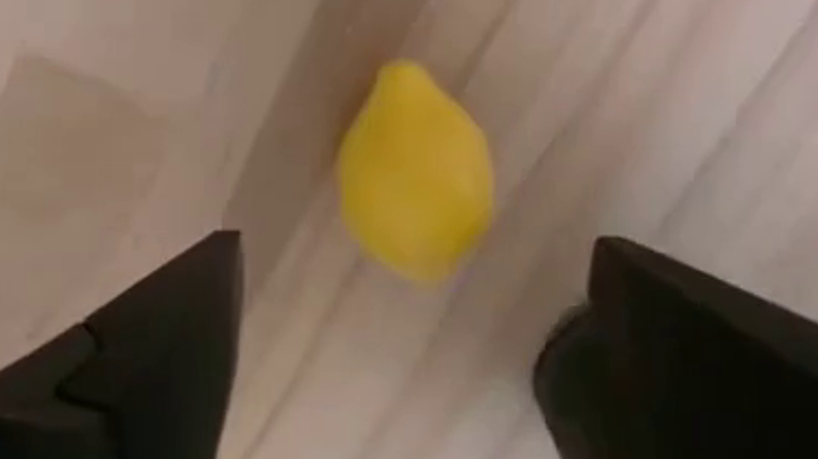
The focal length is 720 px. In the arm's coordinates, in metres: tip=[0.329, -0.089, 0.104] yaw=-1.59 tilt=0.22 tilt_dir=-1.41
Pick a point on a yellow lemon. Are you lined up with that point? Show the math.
Yellow lemon: at (413, 160)
Where the gripper would land: (297, 89)
Gap right in the picture ≈ 0.026 m
Gap up in the picture ≈ -0.012 m
Picture right, in the arm's axes = (cos(yaw), sin(yaw)) = (cos(-1.59), sin(-1.59)) = (-0.019, -1.000)
Picture up, in the arm's axes = (-sin(yaw), cos(yaw)) = (1.000, -0.019)
Move = gap right × picture right + gap up × picture up = 0.026 × (-0.019, -1.000) + (-0.012) × (1.000, -0.019) = (-0.012, -0.026) m
Target = tip + move = (0.329, -0.089) + (-0.012, -0.026) = (0.317, -0.115) m
Length of the move = √((-0.012)² + (-0.026)²) = 0.029 m
Lined up (within 0.02 m)? 0.029 ≥ 0.02, so no
